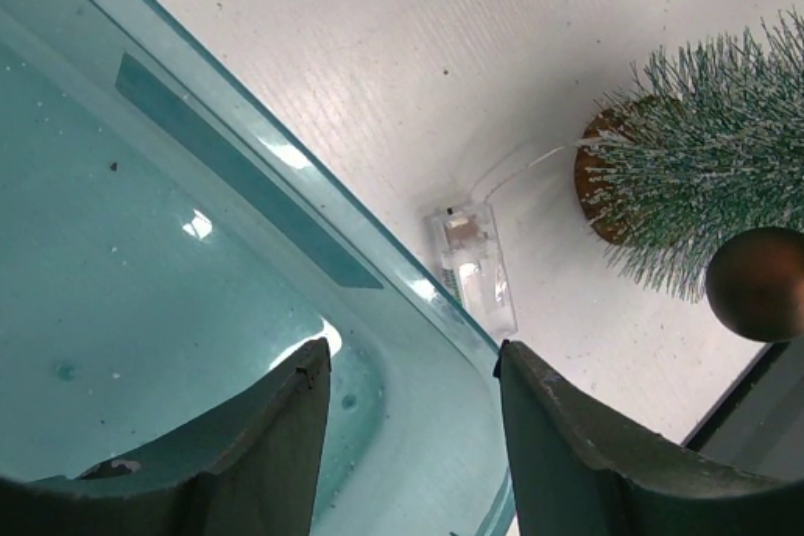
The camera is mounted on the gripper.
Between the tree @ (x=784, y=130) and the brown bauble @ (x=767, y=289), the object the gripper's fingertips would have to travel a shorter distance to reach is the brown bauble.
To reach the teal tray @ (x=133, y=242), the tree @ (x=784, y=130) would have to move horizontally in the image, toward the left.
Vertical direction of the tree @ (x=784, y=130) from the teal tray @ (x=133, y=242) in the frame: up
